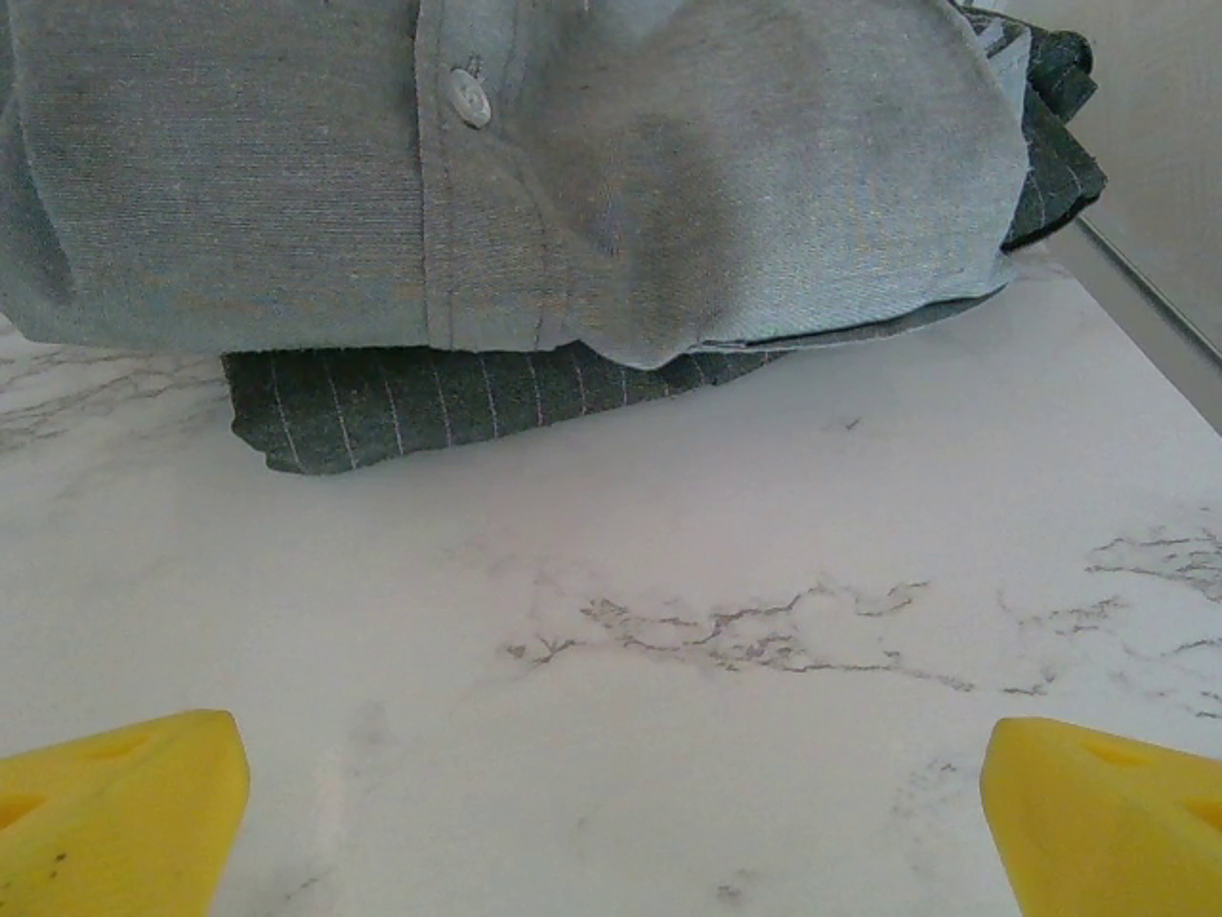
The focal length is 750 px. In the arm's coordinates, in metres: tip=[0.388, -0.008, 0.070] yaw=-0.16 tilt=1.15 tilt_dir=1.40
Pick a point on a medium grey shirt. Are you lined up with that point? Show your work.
Medium grey shirt: pixel (642, 180)
Going straight down, the gripper lands at: (608, 867)
Gap right in the image ≈ 0.006 m
Gap up in the image ≈ 0.120 m
Image right, in the arm's axes = (cos(yaw), sin(yaw)) = (cos(-0.16), sin(-0.16)) = (0.987, -0.159)
Image up, in the arm's axes = (-sin(yaw), cos(yaw)) = (0.159, 0.987)
Move = gap right × image right + gap up × image up = 0.006 × (0.987, -0.159) + 0.120 × (0.159, 0.987) = (0.025, 0.117) m
Goal = tip + move = (0.388, -0.008) + (0.025, 0.117) = (0.413, 0.109) m
Distance to move = √(0.025² + 0.117²) = 0.120 m
Lined up (within 0.02 m)? 0.120 ≥ 0.02, so no
